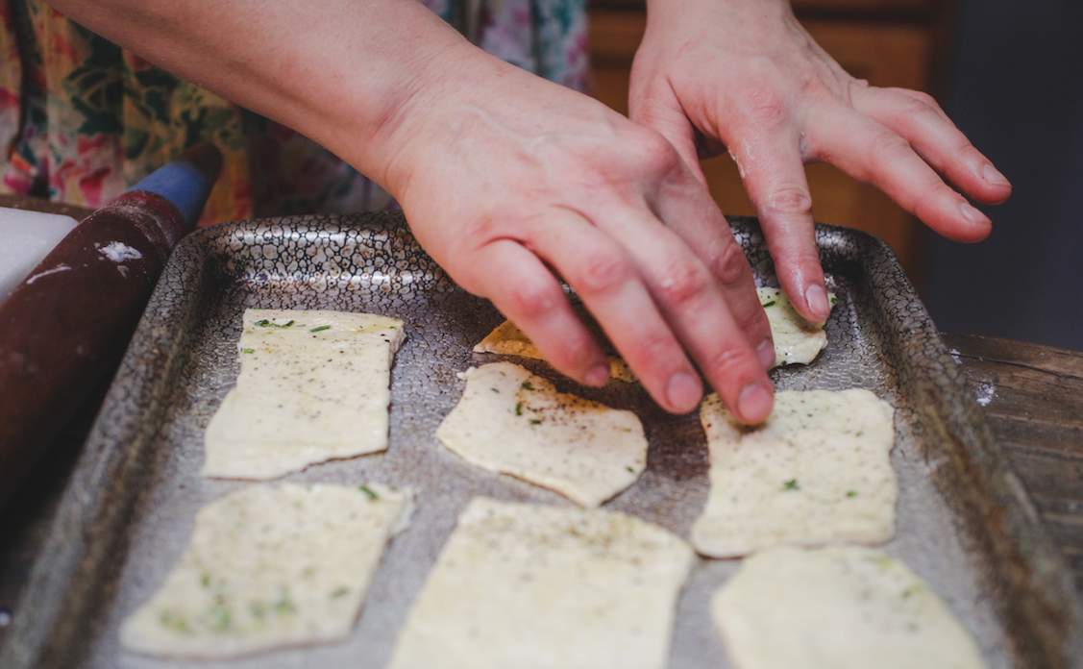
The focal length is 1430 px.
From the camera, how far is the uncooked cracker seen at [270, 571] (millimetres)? The camera is 427 millimetres from the uncooked cracker seen at [270, 571].
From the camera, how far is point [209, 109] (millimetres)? The camera is 608 millimetres from point [209, 109].
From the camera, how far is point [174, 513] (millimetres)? The camera is 447 millimetres from point [174, 513].
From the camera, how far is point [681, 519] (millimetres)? The camera is 457 millimetres from point [681, 519].
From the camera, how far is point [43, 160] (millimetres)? The camera is 639 millimetres from point [43, 160].
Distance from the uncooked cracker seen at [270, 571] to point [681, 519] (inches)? Looks like 5.1 inches.
